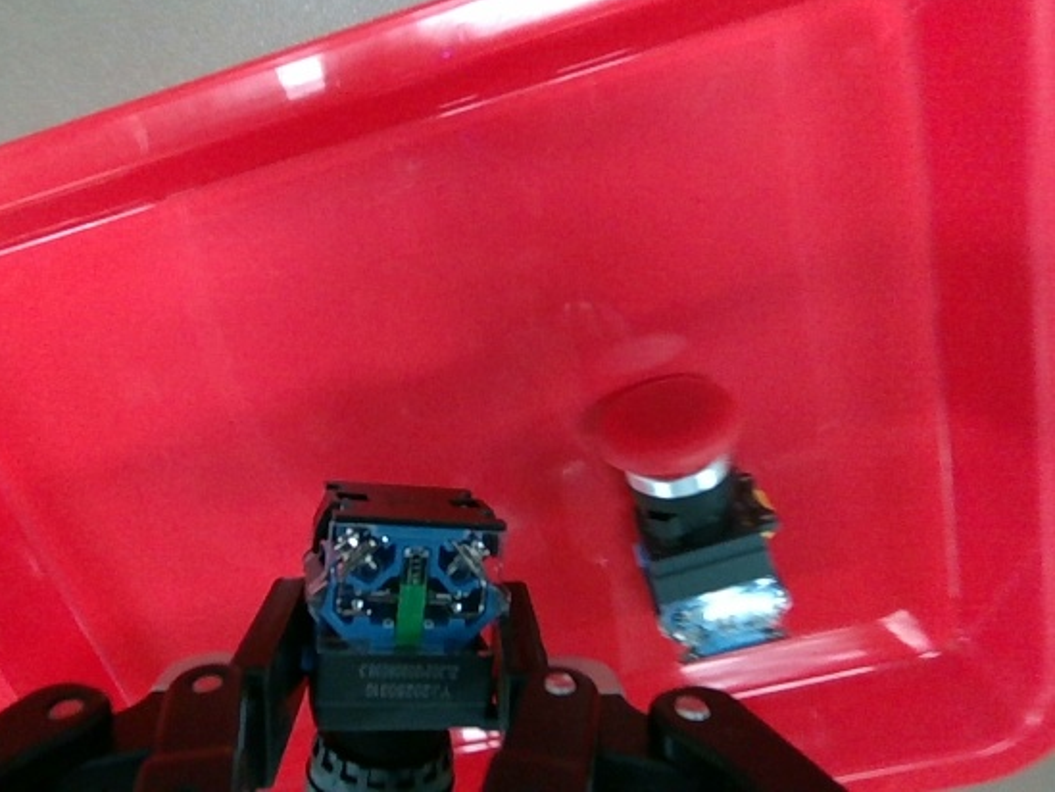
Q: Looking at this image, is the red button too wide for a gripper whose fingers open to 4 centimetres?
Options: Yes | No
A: No
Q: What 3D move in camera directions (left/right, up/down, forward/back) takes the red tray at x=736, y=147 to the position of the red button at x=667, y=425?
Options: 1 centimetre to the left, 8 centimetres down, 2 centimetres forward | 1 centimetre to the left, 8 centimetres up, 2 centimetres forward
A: 1 centimetre to the left, 8 centimetres down, 2 centimetres forward
